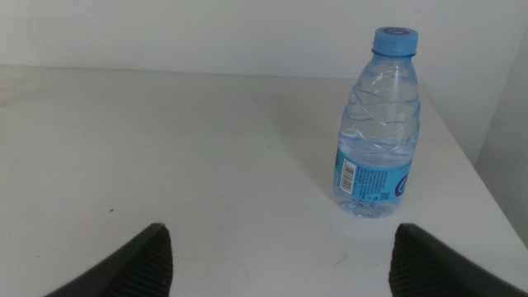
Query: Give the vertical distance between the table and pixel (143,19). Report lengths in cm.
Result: 8.4
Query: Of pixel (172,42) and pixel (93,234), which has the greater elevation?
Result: pixel (172,42)
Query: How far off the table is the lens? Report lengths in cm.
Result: 24.2
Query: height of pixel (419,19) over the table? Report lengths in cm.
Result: 10.0
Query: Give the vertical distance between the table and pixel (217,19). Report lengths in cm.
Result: 8.9
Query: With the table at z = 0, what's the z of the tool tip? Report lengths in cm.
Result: 15.1
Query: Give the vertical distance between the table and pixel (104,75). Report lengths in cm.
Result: 0.0
